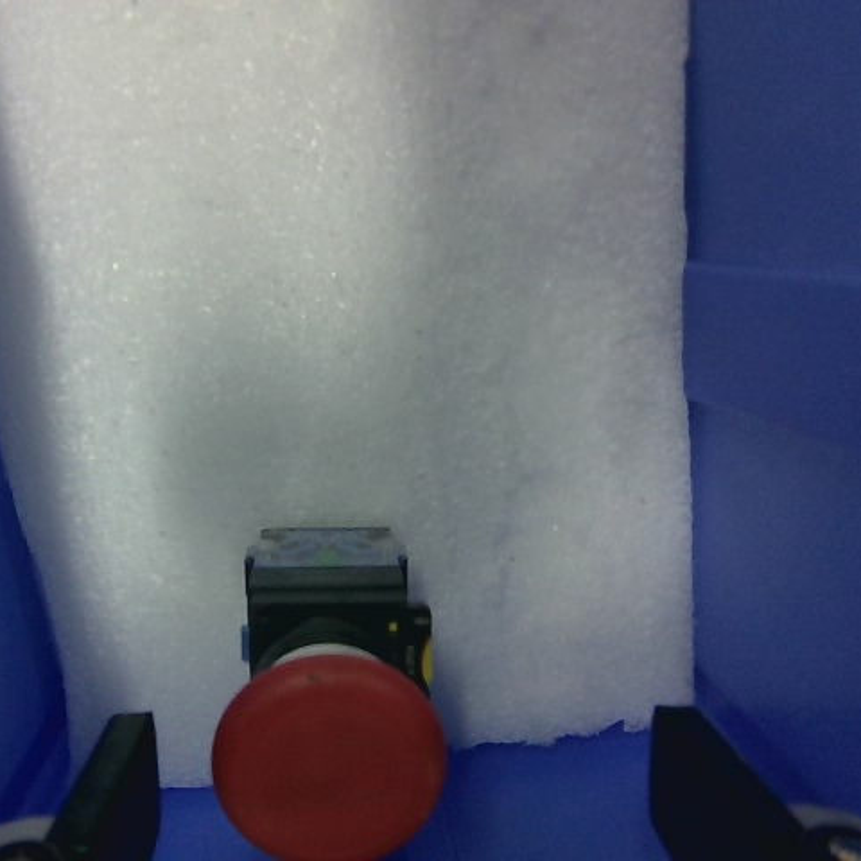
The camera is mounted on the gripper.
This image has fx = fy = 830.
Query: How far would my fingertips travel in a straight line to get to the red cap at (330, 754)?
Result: approx. 3.1 cm
